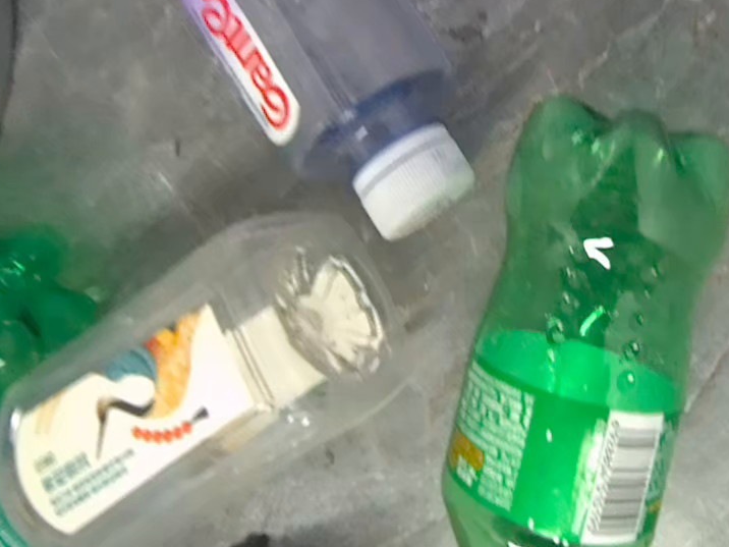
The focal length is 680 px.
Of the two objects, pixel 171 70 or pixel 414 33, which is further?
pixel 171 70

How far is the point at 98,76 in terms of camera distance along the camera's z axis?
27.8cm

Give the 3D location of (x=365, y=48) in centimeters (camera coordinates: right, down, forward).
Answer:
(0.1, -5.7, 18.9)

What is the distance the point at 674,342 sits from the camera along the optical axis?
0.167m

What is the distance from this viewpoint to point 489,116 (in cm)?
22.5

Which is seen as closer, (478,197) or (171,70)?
(478,197)

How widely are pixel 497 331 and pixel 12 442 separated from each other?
0.136m

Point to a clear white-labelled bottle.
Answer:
[191, 393]

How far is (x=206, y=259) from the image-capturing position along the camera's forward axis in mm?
193

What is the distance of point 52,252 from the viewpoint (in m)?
0.270

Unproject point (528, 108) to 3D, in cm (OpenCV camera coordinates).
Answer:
(5.4, -5.1, 21.9)

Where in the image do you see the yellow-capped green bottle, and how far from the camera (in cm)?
[578,383], 16.4 cm

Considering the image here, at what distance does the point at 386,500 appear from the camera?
0.249 metres

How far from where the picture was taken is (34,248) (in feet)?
0.865

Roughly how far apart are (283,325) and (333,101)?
56 mm

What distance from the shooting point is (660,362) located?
0.165 metres

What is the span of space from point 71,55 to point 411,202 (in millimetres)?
154

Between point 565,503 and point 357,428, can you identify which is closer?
point 565,503

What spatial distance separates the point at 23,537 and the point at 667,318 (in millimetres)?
187
